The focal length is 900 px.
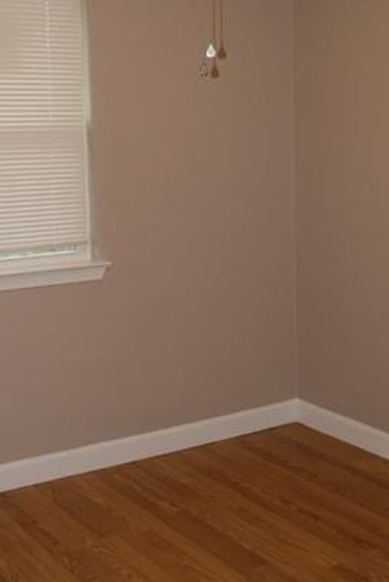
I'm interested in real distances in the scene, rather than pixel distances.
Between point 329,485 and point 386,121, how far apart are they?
1545 mm

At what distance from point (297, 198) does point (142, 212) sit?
86 cm

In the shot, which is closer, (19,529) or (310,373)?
(19,529)

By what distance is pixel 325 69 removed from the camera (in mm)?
4099

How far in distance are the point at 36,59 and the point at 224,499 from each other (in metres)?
1.94

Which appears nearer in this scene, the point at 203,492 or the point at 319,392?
the point at 203,492

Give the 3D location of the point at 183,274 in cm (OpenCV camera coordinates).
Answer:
(-5, -8, 410)

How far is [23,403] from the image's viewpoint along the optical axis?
12.4ft

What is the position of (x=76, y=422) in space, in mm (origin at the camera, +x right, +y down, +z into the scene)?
(-506, 561, 3908)

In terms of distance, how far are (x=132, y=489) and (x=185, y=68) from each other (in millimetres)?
1833

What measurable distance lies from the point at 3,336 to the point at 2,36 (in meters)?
1.21

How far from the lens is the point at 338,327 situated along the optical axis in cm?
424

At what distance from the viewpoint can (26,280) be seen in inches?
145

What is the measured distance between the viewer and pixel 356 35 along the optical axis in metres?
3.90

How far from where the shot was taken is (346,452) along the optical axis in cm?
414

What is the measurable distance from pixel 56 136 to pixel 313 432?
6.18 ft

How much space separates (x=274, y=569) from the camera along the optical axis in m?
3.12

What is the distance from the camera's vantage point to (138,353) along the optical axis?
13.2ft

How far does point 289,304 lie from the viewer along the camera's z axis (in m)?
4.46

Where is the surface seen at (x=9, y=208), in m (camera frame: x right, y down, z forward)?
(-0.76, -0.34, 3.64)

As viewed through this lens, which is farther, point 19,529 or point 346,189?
point 346,189
